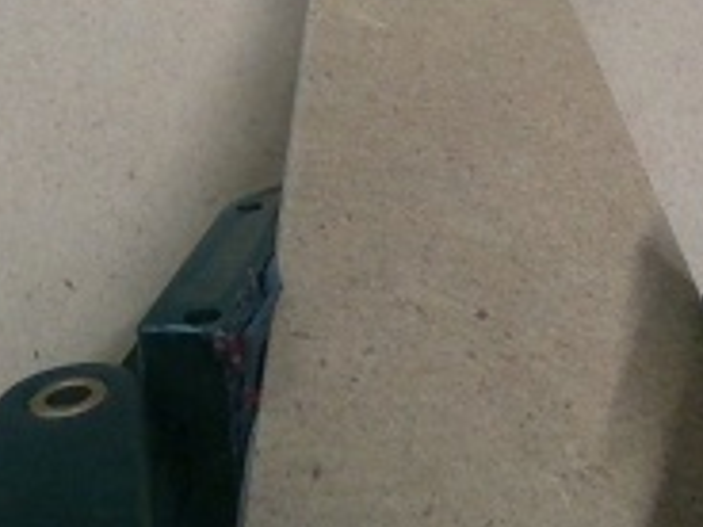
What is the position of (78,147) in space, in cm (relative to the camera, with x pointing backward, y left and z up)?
(-15.3, 4.8, 2.1)

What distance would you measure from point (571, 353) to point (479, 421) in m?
0.014

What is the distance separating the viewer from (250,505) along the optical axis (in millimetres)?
71

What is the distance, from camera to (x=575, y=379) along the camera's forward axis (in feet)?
0.274

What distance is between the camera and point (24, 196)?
14.7 centimetres

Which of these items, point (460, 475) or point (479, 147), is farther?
point (479, 147)

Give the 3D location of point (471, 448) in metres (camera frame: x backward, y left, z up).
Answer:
(-0.076, -0.011, -0.017)

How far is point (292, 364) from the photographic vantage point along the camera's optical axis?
3.16 inches

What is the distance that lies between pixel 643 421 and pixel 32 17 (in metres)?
0.146

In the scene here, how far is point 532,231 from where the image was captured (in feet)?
0.316

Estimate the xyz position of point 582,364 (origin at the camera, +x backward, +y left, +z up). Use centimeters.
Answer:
(-8.5, -2.4, -1.1)

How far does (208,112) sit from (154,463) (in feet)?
0.351

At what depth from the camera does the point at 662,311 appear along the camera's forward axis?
0.092 meters

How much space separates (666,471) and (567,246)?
0.028 metres

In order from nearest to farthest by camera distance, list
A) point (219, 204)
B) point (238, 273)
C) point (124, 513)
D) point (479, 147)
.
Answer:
point (124, 513) → point (238, 273) → point (479, 147) → point (219, 204)

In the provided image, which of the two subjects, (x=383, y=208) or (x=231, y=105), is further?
(x=231, y=105)

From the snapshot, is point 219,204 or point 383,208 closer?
point 383,208

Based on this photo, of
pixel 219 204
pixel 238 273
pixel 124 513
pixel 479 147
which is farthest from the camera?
pixel 219 204

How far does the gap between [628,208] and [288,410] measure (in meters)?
0.052

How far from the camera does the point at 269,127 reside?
16.6cm

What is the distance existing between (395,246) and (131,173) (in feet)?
0.249

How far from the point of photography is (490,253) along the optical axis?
0.305ft

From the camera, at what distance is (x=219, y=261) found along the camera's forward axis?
0.276 feet
